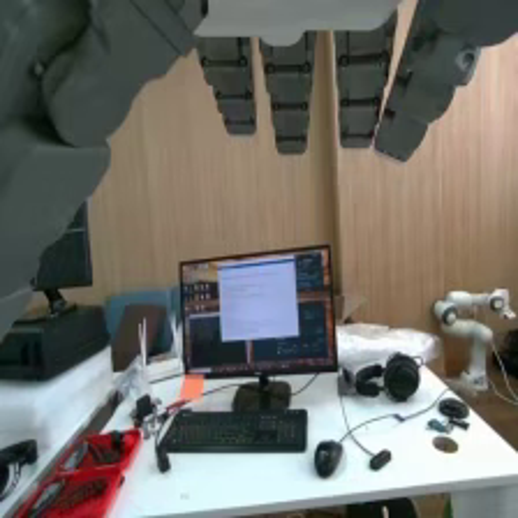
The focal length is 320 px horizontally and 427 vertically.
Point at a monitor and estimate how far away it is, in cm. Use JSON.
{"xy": [271, 313], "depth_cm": 108.5}
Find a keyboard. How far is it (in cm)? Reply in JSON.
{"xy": [264, 431], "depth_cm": 93.5}
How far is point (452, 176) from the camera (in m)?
2.459
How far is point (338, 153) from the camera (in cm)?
241.6
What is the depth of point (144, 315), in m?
2.458
